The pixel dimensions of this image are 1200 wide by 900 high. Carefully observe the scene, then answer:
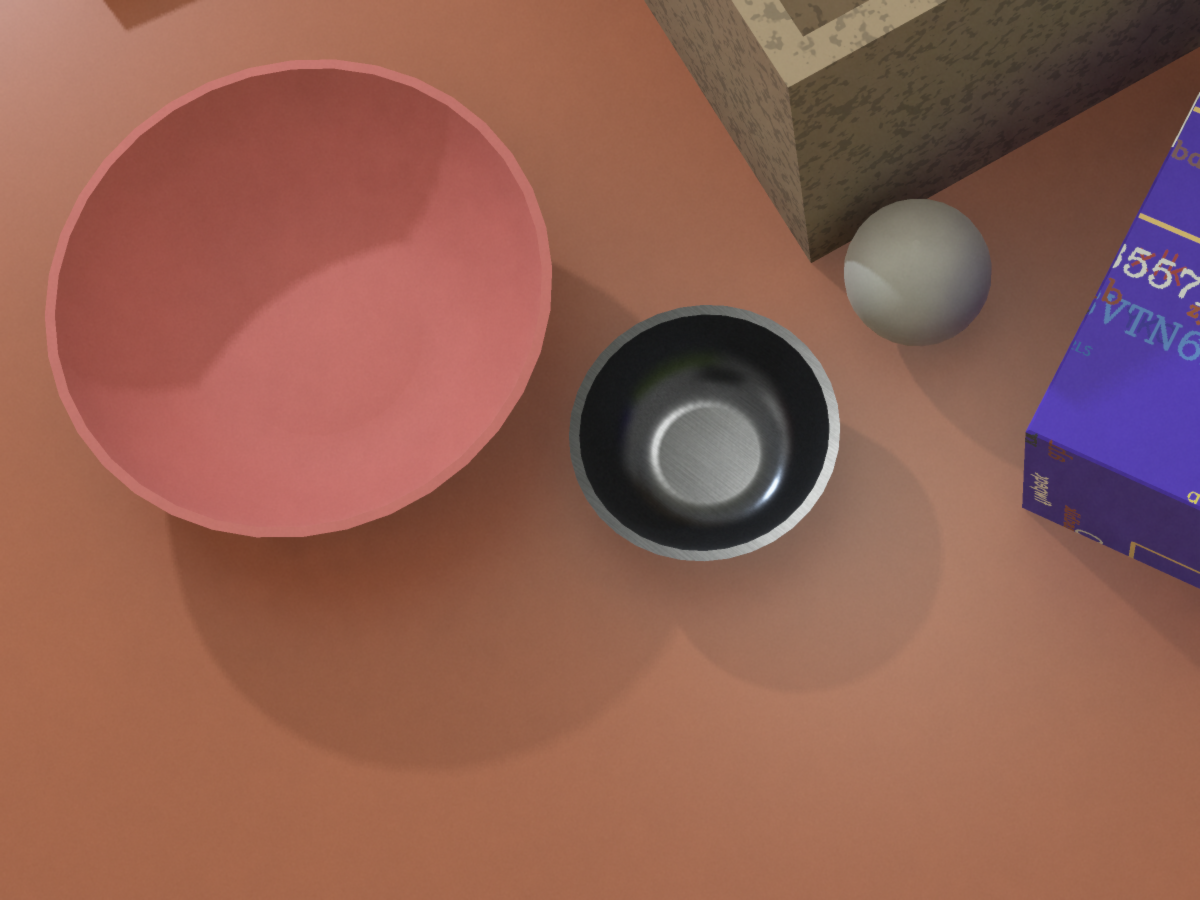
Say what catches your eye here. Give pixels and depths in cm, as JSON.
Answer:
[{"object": "bowl", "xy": [704, 433], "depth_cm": 90.4}]

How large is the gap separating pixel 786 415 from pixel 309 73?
0.175 meters

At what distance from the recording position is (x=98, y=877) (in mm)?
885

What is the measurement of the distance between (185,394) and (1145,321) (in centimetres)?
28.7

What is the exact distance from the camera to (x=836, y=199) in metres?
0.891

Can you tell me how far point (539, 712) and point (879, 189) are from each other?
7.16 inches

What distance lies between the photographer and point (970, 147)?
2.979 feet

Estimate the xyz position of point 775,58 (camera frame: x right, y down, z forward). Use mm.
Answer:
(46, -103, 813)

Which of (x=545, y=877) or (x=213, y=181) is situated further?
(x=213, y=181)

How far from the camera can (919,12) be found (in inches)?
32.00

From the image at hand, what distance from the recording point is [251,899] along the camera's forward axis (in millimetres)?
878

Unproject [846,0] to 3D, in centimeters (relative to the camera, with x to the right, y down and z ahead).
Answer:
(7.6, -13.8, 94.7)

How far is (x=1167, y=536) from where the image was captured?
84.7 centimetres

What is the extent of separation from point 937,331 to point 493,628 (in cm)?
15.5

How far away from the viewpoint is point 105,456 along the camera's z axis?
882 mm

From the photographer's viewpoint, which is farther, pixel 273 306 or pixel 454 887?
pixel 273 306

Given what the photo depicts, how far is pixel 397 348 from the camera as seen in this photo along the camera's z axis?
3.033 ft
